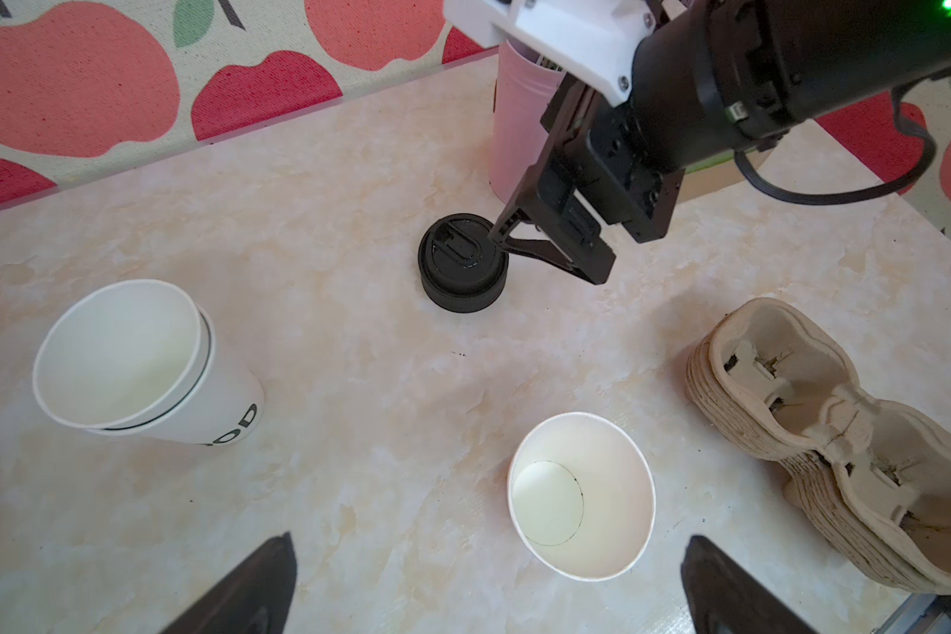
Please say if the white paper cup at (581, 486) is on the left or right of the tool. Right.
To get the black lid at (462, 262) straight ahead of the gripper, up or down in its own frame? Down.
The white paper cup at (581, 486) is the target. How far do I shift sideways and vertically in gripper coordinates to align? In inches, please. Right 3.1 inches; down 6.9 inches.
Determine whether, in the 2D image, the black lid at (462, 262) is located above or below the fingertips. Above.
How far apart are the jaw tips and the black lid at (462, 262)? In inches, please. About 12.5 inches.
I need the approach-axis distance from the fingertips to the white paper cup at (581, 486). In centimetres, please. About 18.1 centimetres.
